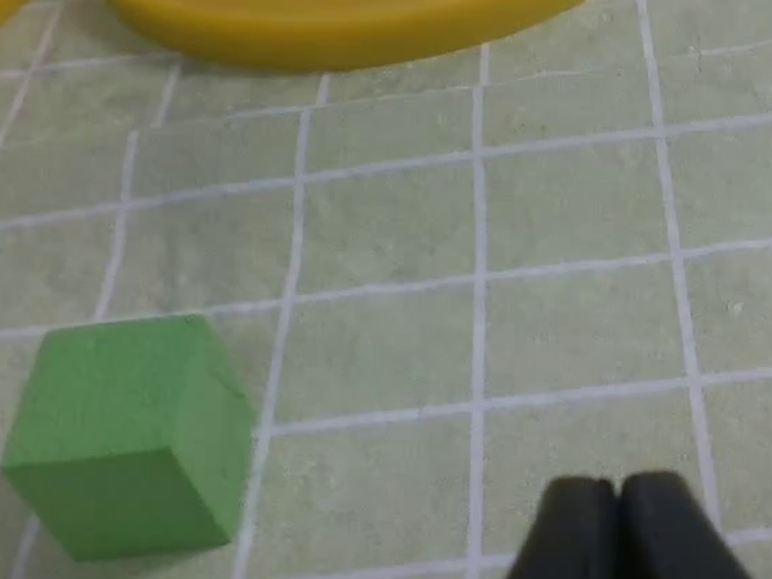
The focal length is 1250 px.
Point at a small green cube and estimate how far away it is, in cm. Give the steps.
Pixel: (131, 434)
Endpoints: (4, 452), (254, 425)
Size in the image = √((254 - 4)² + (452 - 425)²) = 251 px
Physical size ≈ 5.2 cm
Distance = focal length · physical size / size in the image = 1250 · 5.2 / 251 = 25.9 cm
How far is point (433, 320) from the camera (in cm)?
29.7
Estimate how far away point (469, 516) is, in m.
0.256
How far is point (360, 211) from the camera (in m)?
0.325
